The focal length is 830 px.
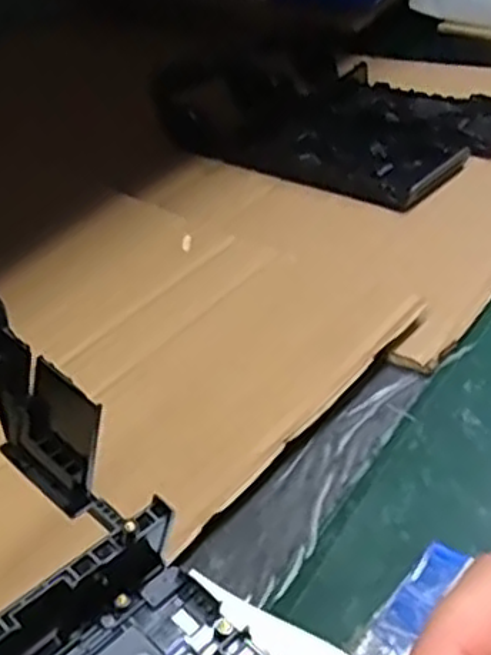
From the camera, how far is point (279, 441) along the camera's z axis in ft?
1.097

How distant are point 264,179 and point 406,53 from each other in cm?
26.5

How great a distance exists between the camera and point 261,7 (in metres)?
0.775

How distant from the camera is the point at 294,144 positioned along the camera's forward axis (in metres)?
0.573

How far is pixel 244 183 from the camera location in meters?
0.531

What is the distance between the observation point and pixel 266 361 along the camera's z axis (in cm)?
37.2

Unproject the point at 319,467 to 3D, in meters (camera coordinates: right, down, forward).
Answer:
(0.030, 0.057, 0.340)

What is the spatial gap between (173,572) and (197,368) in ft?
0.585

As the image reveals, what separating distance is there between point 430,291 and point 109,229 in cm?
19.5

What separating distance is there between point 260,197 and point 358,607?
285mm

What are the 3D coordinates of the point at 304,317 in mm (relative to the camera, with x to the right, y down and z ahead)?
(29, -5, 399)

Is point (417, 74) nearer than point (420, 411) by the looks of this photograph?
No

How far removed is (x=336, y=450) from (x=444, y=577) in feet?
0.244

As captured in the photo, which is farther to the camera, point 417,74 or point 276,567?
point 417,74

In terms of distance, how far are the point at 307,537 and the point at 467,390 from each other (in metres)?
0.109

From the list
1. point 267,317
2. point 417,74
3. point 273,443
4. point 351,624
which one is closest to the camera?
point 351,624

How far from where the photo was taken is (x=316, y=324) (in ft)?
1.291

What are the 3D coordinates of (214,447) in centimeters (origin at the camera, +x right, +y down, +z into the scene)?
(-1.2, 4.8, 33.5)

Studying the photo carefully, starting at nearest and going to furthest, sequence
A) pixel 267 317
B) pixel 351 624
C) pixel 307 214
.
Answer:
pixel 351 624
pixel 267 317
pixel 307 214

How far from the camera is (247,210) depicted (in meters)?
0.496

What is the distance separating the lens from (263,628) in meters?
0.278

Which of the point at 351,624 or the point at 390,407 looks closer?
the point at 351,624

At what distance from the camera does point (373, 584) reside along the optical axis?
298mm
